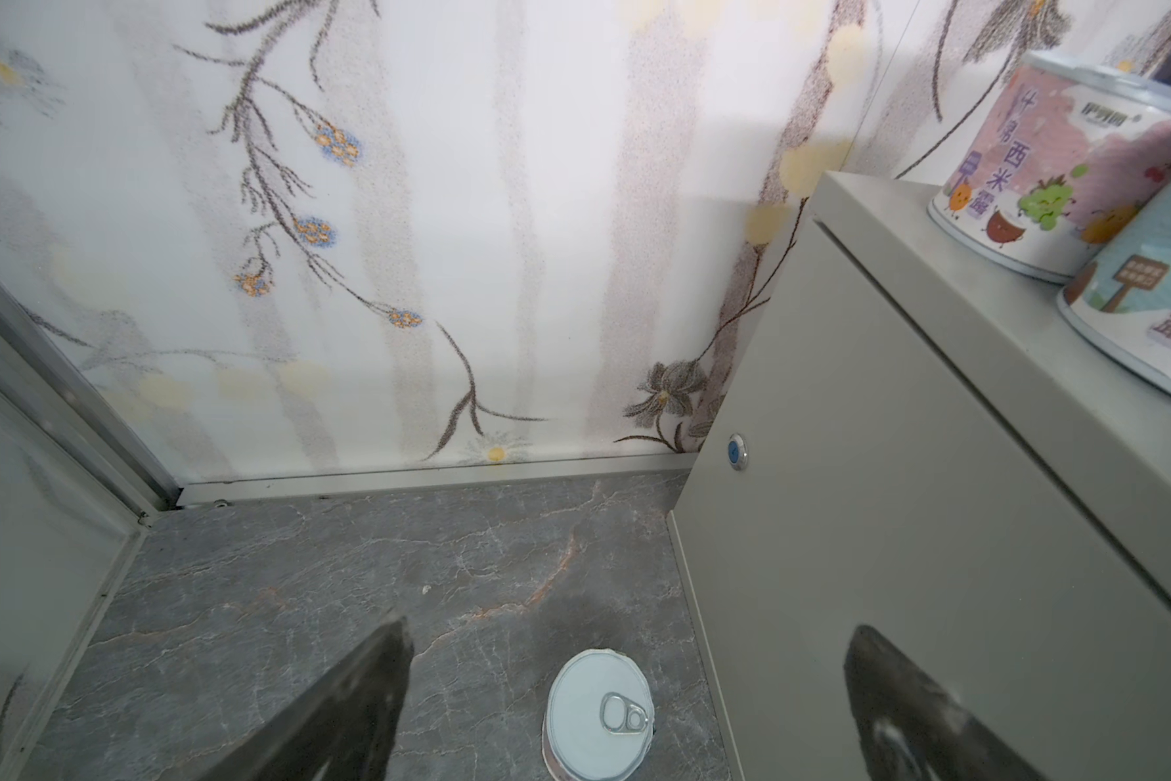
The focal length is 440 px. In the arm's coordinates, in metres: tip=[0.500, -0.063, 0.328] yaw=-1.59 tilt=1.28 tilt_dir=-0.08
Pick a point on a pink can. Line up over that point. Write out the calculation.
Pink can: pixel (1085, 138)
Where the gripper would land: below the picture
Gap right in the picture ≈ 0.154 m
Gap up in the picture ≈ 0.137 m
Picture right, in the arm's axes = (cos(yaw), sin(yaw)) = (cos(-1.59), sin(-1.59)) = (-0.019, -1.000)
Picture up, in the arm's axes = (-sin(yaw), cos(yaw)) = (1.000, -0.019)
Move = gap right · picture right + gap up · picture up = 0.154 · (-0.019, -1.000) + 0.137 · (1.000, -0.019) = (0.134, -0.157) m
New position = tip + move = (0.500, -0.063) + (0.134, -0.157) = (0.634, -0.220) m
Length of the move = √(0.134² + (-0.157)²) = 0.206 m
Lined up before the move (within 0.02 m)? 0.206 ≥ 0.02, so no
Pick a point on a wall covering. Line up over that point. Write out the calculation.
Wall covering: pixel (368, 234)
Where the gripper would land: below the picture
Gap right in the picture ≈ -0.170 m
Gap up in the picture ≈ 0.271 m
Picture right, in the arm's axes = (cos(yaw), sin(yaw)) = (cos(-1.59), sin(-1.59)) = (-0.019, -1.000)
Picture up, in the arm's axes = (-sin(yaw), cos(yaw)) = (1.000, -0.019)
Move = gap right · picture right + gap up · picture up = -0.170 · (-0.019, -1.000) + 0.271 · (1.000, -0.019) = (0.274, 0.165) m
New position = tip + move = (0.500, -0.063) + (0.274, 0.165) = (0.774, 0.102) m
Length of the move = √(0.274² + 0.165²) = 0.320 m
Lined up before the move (within 0.02 m)? 0.320 ≥ 0.02, so no
